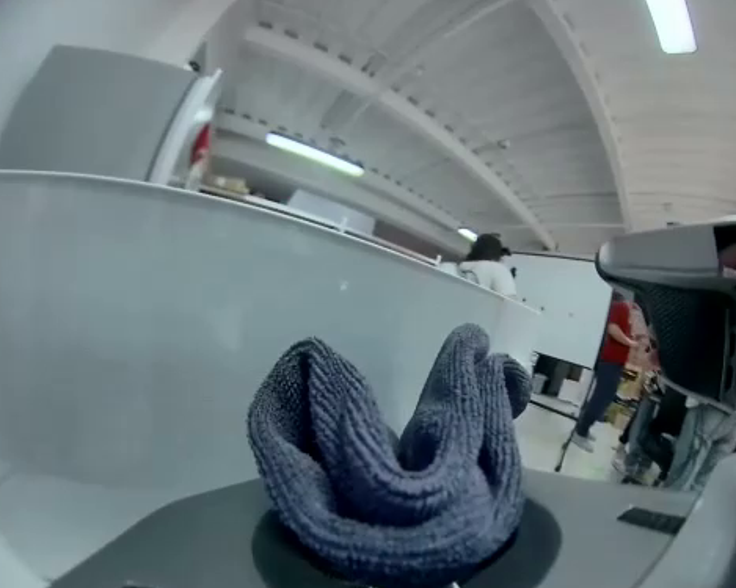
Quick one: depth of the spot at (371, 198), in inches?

164.8 inches

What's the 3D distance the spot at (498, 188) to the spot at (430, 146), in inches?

42.0 inches

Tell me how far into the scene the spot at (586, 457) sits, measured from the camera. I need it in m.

1.374 meters

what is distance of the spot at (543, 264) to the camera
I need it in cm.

183.6 centimeters

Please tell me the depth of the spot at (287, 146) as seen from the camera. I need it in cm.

258.4 centimeters

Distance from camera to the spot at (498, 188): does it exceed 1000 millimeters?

yep

